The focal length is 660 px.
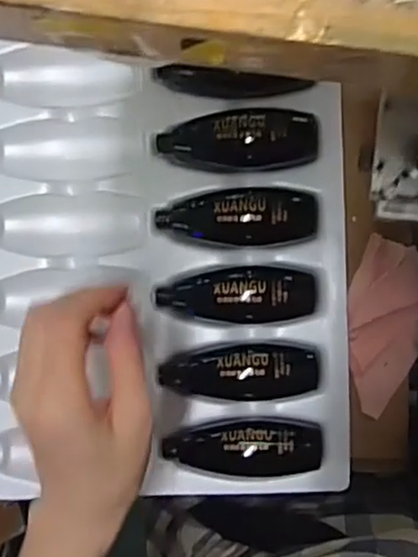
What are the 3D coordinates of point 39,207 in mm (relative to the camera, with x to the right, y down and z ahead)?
(-112, -47, 452)

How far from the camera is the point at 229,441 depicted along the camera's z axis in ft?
1.354

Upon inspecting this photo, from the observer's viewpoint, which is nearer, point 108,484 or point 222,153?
point 108,484

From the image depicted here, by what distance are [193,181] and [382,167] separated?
21.7 centimetres

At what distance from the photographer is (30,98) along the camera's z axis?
46.6 cm

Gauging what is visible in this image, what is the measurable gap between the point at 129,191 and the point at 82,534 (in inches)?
8.68

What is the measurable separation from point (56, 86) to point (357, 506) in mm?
371

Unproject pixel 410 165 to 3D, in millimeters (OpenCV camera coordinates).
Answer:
(73, -41, 241)

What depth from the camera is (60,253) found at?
0.446m

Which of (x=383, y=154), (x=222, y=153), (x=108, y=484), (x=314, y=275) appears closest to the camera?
(x=383, y=154)

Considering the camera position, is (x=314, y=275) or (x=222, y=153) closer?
(x=314, y=275)

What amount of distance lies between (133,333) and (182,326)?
0.389 feet

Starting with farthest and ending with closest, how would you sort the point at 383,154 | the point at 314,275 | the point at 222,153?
the point at 222,153 > the point at 314,275 > the point at 383,154

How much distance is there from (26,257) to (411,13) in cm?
34.8

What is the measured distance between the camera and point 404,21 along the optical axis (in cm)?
14.9

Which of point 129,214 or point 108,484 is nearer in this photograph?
point 108,484

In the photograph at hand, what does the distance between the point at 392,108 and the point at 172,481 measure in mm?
291

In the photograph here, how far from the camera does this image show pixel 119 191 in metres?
0.447

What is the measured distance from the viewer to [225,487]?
437 millimetres

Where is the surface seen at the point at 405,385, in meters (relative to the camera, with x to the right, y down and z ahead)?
(0.134, 0.072, 0.437)

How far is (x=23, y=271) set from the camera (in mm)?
452

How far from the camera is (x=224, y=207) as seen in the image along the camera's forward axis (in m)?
0.416

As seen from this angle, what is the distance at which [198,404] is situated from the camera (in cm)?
43.7
